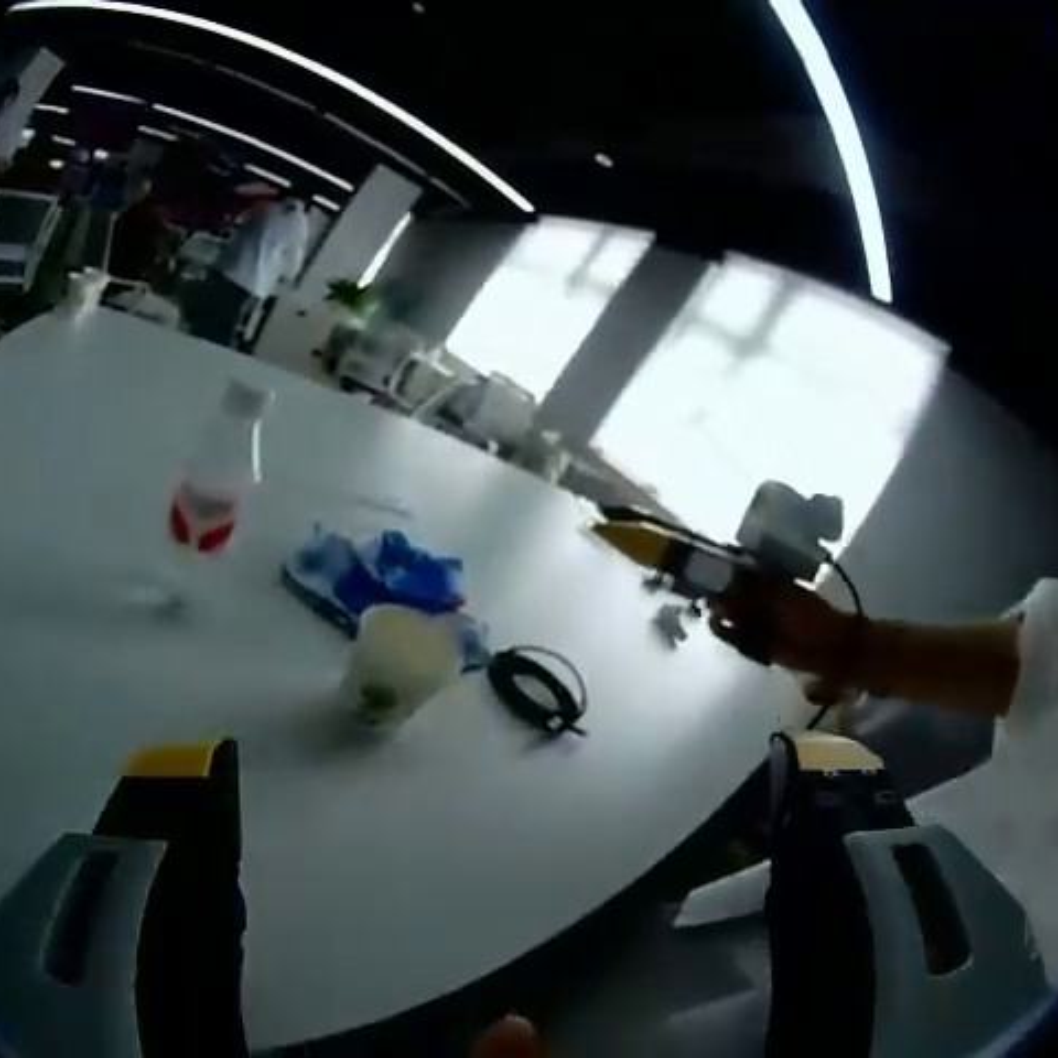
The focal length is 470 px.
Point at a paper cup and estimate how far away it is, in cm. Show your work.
Pixel: (404, 660)
Edges: (350, 653), (447, 684)
Apparent span = sqrt((447 - 350)^2 + (684 - 653)^2) = 102 px
True span ≈ 6.7 cm
Distance from the camera = focal length * true span / apparent span = 470 * 6.7 / 102 = 30.9 cm
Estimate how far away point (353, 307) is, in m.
3.191
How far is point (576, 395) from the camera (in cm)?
323.5
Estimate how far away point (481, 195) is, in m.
4.226
